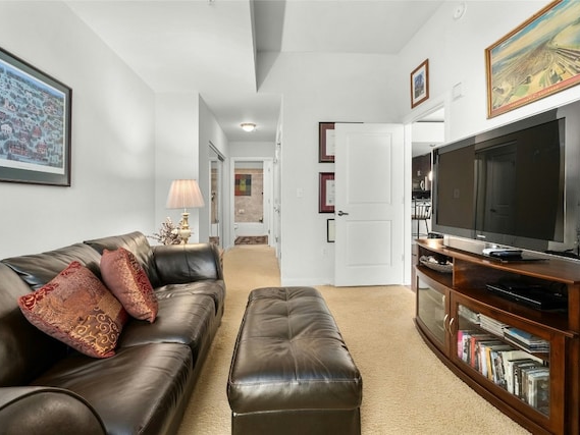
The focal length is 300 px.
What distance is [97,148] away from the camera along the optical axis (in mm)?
2438

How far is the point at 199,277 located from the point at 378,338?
4.85ft

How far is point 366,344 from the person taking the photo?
221 centimetres

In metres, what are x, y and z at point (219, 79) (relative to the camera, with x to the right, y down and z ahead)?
(-0.80, -1.55, 3.37)

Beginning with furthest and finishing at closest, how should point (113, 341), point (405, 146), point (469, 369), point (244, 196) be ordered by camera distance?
point (244, 196)
point (405, 146)
point (469, 369)
point (113, 341)

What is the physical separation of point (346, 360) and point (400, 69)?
3.59 m

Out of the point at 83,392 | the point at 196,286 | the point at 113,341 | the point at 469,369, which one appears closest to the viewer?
the point at 83,392

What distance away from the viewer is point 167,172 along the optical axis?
370 centimetres

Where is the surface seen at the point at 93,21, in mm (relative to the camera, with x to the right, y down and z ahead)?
(-1508, -1499, 2253)

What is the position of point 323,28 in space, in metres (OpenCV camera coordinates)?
(0.35, -2.00, 3.19)

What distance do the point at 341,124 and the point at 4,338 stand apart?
3.38 m

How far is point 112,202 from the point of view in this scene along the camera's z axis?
8.76 ft

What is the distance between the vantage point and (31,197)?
1.73 m

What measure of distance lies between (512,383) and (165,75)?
3.79m

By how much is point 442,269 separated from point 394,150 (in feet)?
6.18

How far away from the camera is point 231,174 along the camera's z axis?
21.9 ft

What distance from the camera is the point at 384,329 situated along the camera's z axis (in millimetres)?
2482

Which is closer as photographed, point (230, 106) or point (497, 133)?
point (497, 133)

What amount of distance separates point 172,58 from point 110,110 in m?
0.77

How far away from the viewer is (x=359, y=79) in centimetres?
378

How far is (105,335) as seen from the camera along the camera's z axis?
124cm

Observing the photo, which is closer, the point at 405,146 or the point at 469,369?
the point at 469,369
